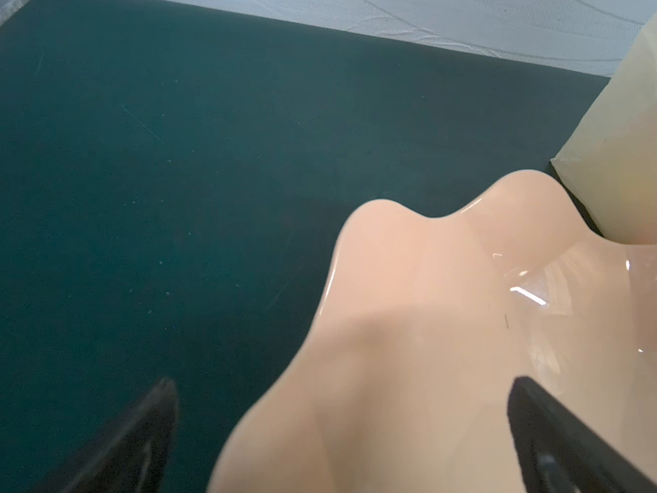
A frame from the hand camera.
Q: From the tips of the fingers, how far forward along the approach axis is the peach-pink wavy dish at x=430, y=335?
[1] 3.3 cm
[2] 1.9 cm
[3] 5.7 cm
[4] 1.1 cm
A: 3
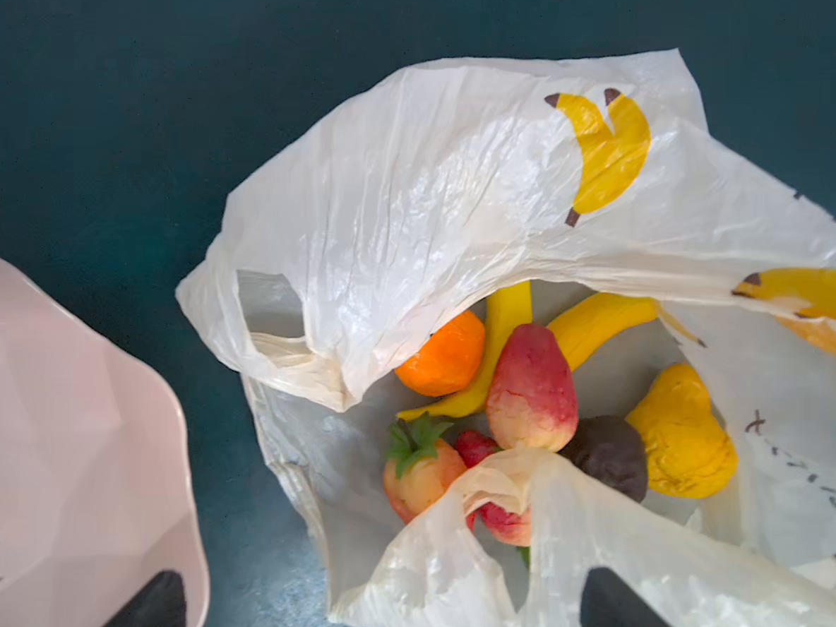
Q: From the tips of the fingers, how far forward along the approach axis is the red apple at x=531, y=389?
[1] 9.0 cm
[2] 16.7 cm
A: 2
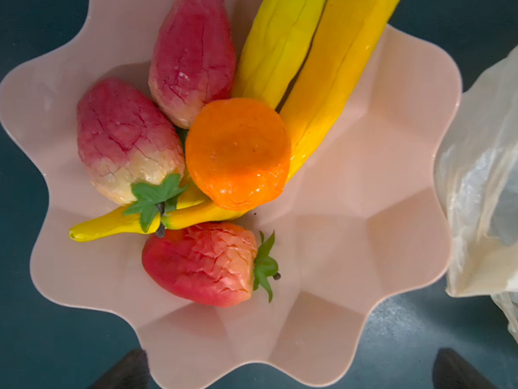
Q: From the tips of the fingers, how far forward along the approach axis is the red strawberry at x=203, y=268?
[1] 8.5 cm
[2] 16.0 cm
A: 1
